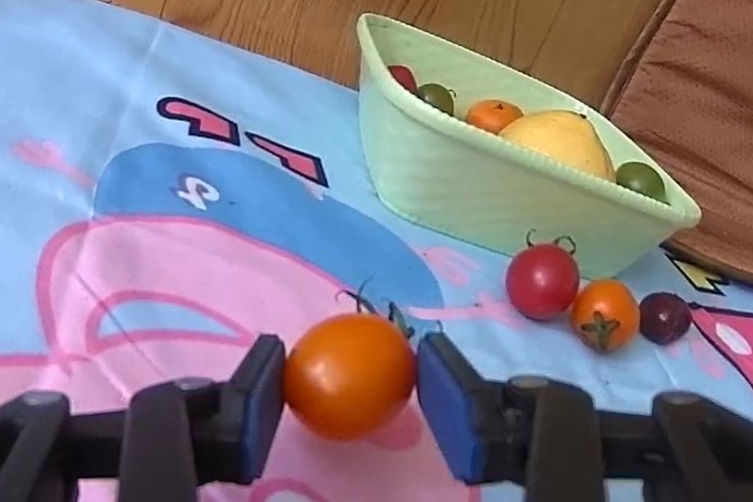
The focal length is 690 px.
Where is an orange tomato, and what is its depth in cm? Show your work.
Location: (349, 377)
Edge pixels: (351, 312), (351, 440)
Span in the image = 440 - 312 = 128 px
Real span ≈ 2.7 cm
Distance = focal length × real span / span in the image = 690 × 2.7 / 128 = 14.6 cm
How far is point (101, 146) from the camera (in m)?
0.24
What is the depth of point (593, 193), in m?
0.28
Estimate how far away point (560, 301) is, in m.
0.26
